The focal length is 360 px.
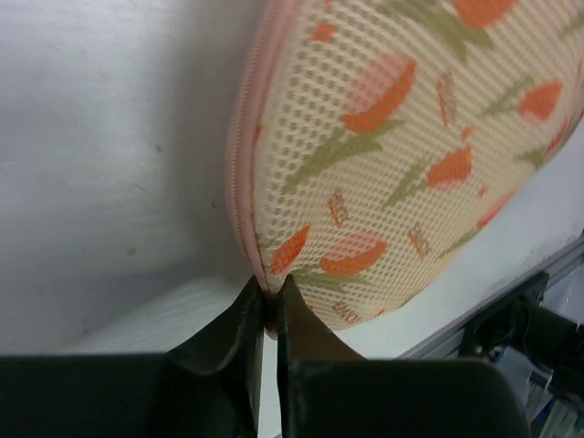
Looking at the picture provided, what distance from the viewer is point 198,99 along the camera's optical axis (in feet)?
0.419

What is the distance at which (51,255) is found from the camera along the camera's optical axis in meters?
0.116

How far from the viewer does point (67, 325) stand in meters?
0.127

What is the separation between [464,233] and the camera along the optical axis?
178 millimetres

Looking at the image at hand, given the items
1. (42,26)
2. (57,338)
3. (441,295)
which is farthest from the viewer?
(441,295)

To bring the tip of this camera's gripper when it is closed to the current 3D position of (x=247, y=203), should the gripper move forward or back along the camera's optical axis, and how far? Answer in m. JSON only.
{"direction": "back", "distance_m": 0.037}

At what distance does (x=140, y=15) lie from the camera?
4.26 inches

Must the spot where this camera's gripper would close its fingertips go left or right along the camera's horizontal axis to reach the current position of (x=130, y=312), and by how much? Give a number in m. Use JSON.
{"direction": "left", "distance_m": 0.058}

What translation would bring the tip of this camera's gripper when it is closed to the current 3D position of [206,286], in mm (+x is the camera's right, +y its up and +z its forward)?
(-32, -4, 10)

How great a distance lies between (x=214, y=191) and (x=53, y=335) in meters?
0.078

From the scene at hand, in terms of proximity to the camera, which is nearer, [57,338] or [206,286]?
[57,338]

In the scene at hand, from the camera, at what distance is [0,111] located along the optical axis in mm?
97

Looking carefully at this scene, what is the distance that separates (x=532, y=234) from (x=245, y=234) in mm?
405

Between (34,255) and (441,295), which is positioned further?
(441,295)

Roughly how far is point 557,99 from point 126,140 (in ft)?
0.588

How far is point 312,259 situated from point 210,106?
0.069 meters

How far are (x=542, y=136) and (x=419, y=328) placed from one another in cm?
19.4

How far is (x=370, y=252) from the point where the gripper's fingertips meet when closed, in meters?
0.040

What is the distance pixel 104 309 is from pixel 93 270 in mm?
17

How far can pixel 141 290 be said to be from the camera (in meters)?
0.140

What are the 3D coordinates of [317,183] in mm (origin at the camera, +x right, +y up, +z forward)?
(6, 13, 120)

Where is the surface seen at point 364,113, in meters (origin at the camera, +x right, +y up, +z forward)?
(0.022, 0.035, 0.116)

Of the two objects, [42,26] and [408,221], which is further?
[408,221]

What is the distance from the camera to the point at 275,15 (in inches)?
3.86

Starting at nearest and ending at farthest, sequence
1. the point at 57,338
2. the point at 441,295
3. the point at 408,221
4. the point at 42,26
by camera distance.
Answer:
1. the point at 42,26
2. the point at 57,338
3. the point at 408,221
4. the point at 441,295

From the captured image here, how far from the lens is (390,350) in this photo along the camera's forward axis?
0.950 feet

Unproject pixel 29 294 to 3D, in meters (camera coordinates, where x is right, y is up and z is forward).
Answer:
(-0.089, -0.024, 0.116)
